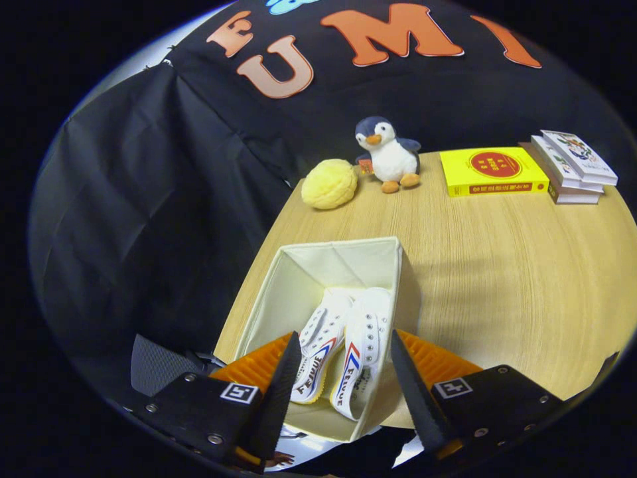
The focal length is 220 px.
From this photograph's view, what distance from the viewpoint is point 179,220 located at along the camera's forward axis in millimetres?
816

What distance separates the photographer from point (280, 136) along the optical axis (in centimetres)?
89.1

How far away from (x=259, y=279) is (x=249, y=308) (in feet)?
0.333

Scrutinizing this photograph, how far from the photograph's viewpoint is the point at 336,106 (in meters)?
0.656

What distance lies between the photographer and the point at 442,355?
9.1 cm

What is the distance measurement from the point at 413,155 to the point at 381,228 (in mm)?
245

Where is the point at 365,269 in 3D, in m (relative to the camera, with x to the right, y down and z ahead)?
(0.069, 0.052, 0.315)

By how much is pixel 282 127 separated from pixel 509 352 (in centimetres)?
109.4

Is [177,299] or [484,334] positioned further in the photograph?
[177,299]

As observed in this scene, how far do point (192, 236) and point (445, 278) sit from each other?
96.4 cm

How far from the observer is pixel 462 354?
0.224m

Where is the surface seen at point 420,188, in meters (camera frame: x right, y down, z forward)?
(0.259, -0.152, 0.507)

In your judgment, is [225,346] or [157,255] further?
[157,255]

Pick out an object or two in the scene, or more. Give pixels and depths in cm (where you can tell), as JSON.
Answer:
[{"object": "yellow ball-like plush", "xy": [329, 184], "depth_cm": 55.7}, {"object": "yellow book", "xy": [490, 171], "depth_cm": 37.3}, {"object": "black cloth wall", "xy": [129, 199]}, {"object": "storage box", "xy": [281, 292], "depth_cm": 32.4}, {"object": "bench", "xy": [507, 285], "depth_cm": 24.8}, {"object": "penguin toy", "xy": [388, 155], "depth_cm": 49.4}]

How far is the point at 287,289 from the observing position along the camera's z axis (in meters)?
0.335

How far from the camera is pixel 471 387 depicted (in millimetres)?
51

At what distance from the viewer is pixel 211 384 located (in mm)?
66

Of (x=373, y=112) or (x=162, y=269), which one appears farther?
(x=162, y=269)
